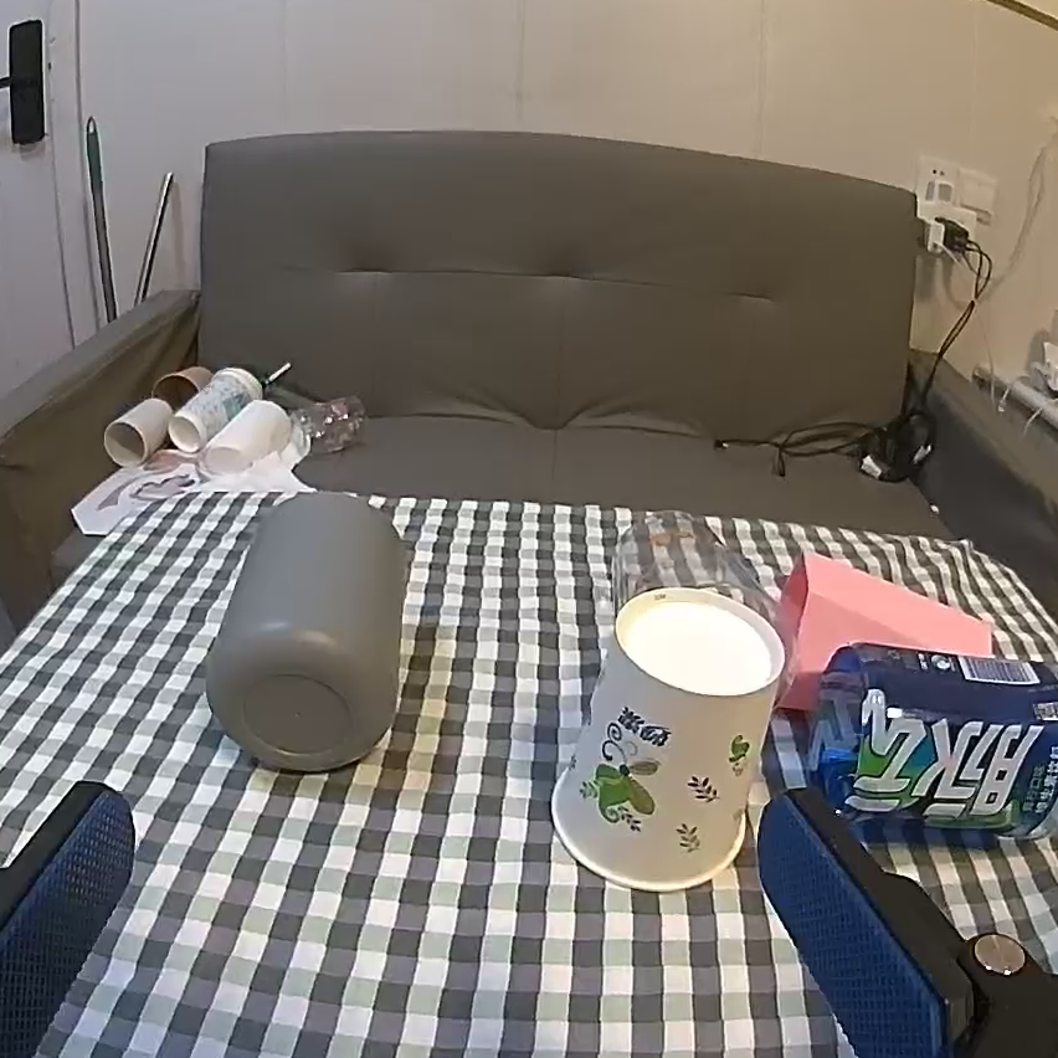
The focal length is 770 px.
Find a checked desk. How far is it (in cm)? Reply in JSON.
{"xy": [349, 967], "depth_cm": 20.8}
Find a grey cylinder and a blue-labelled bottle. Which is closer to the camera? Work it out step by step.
Grey cylinder: at (306, 651), depth ≈ 24.9 cm
Blue-labelled bottle: at (958, 750), depth ≈ 21.0 cm
Compare the depths: 21.0 < 24.9
Closer to the camera: blue-labelled bottle
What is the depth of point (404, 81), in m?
1.049
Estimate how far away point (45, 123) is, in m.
1.119
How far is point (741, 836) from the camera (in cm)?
24.3
